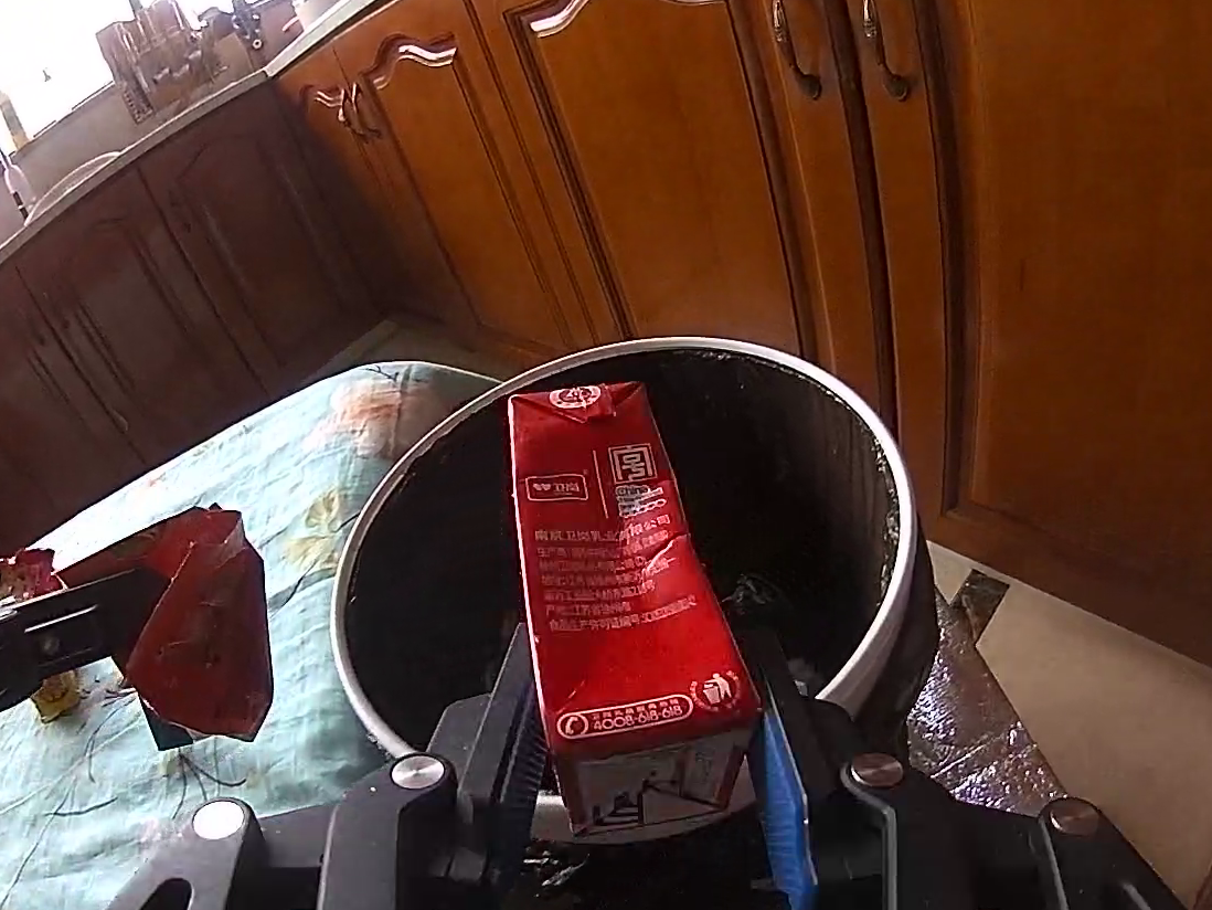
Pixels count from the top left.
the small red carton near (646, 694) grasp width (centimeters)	3.0
